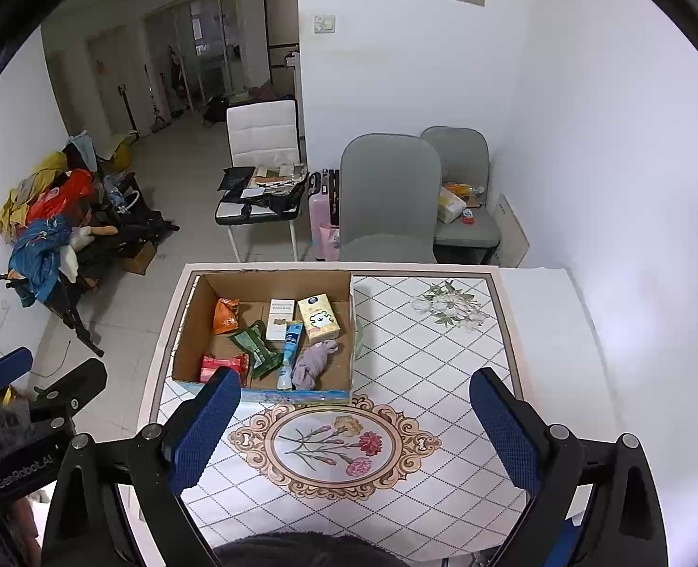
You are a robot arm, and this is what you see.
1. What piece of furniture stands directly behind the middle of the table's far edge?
A grey chair
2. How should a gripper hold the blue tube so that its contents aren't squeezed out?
Gently, with light pressure
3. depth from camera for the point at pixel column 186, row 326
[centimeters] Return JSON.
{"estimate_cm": 52.3}
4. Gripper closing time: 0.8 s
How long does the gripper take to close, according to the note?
The gripper takes 0.8 s to close.
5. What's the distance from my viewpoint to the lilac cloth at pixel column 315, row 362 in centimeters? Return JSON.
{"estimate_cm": 54.3}
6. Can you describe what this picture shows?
Two black robot arms reach over a table with a patterned cloth and an open box of small packaged items, with chairs and a cluttered room behind.
